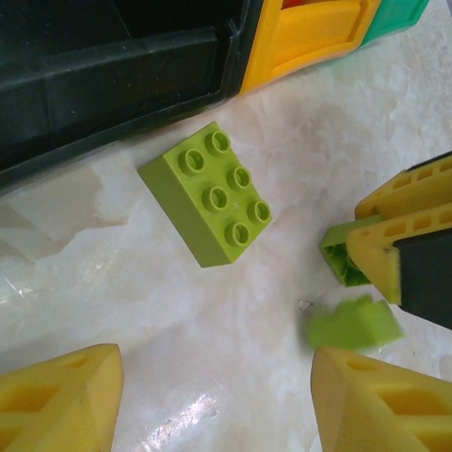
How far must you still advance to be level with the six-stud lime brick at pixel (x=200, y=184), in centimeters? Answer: 6.1
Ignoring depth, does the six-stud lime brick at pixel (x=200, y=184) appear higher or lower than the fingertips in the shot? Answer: higher
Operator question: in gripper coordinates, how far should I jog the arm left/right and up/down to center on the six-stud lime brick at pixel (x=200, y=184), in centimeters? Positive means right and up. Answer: (-0.6, 2.7)
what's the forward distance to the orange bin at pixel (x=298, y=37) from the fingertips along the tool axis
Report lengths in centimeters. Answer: 10.8
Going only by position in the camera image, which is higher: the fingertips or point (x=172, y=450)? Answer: the fingertips
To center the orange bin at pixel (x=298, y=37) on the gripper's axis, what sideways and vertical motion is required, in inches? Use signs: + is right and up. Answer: (1.4, 3.0)
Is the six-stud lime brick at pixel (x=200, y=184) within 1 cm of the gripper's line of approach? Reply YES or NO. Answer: NO
